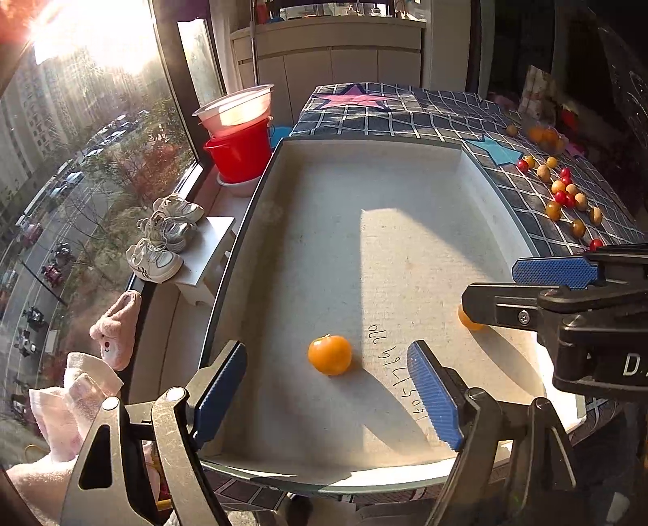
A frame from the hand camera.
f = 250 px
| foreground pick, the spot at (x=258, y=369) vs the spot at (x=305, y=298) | the spot at (x=258, y=369) |
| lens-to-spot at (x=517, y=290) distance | 7.7 centimeters |
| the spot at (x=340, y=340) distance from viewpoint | 12.3 centimeters |
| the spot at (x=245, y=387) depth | 12.7 centimeters |
